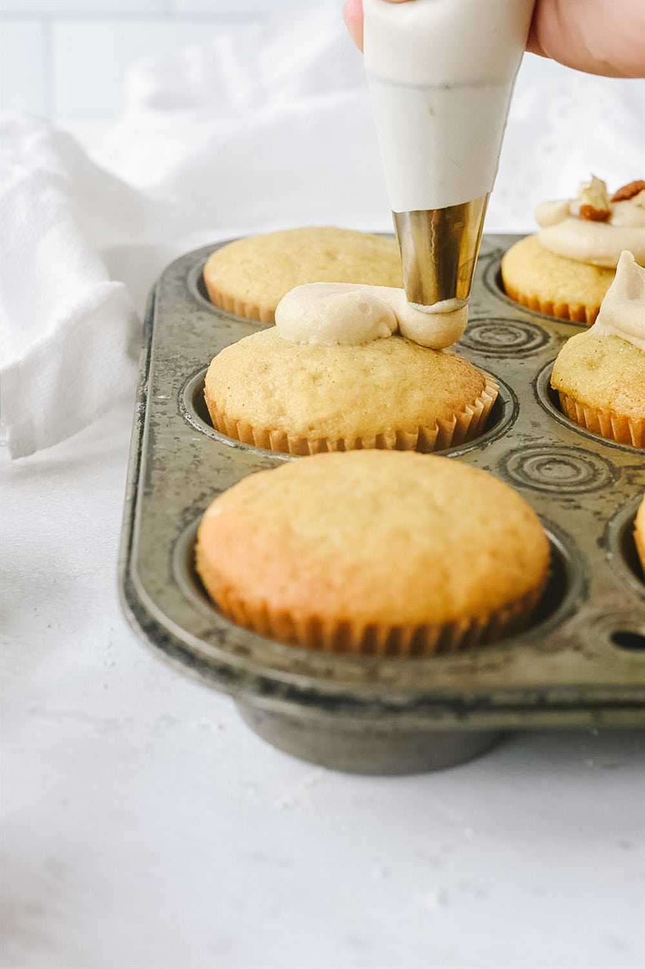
Question: So is point <558, 559> further from the camera than 50 cm, would you say? Reply YES or NO.
Answer: NO.

Question: Tell me how far into the scene the cupcake at <373, 555> sits, measured from the camera. Round it.
Answer: It's roughly 33 cm from the lens.

Question: distance from camera to the pleated paper liner at <380, 632>? Round it.
Answer: The camera is 33 cm from the pleated paper liner at <380, 632>.

